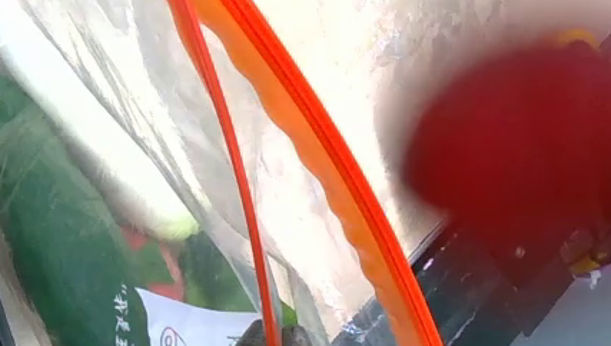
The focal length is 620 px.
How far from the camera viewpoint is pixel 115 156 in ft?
0.907

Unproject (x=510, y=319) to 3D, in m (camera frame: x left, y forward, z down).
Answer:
(-0.159, 0.471, 0.114)

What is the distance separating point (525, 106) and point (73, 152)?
0.326m

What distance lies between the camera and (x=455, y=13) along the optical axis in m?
0.419

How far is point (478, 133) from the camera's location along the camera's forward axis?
0.441 meters

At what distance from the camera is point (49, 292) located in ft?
0.847

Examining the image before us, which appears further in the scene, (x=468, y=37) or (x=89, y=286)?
(x=468, y=37)

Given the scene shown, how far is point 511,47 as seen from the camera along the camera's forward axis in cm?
44.7

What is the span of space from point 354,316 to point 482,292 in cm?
11.4

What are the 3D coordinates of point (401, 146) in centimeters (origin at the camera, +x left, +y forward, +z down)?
(-6.3, 41.0, -1.7)

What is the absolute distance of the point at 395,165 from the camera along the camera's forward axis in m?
0.410

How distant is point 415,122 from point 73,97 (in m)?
0.222

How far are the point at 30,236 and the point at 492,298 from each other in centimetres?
33.3

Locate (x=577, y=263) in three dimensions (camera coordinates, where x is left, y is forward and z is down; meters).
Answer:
(-0.224, 0.502, 0.075)

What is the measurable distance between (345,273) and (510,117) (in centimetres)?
17.2

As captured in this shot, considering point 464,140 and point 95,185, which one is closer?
point 95,185

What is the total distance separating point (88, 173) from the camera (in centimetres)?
27.2

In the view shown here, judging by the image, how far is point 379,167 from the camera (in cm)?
40.4

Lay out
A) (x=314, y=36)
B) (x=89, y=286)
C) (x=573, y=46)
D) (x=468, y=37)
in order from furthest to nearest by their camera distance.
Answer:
1. (x=573, y=46)
2. (x=468, y=37)
3. (x=314, y=36)
4. (x=89, y=286)

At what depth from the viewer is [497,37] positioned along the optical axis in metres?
0.440

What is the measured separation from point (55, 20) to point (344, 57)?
16.7 cm

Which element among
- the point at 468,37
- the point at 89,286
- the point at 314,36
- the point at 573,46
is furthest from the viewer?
the point at 573,46

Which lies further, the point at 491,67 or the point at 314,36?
the point at 491,67
